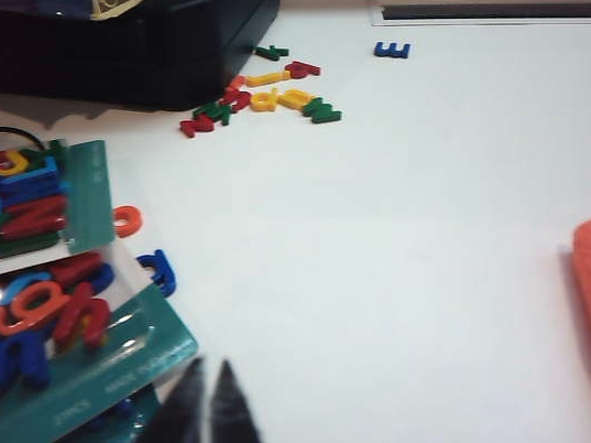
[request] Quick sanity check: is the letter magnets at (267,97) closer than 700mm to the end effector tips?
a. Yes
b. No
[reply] a
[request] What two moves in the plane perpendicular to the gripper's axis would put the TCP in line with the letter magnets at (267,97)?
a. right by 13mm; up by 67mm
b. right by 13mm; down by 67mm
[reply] b
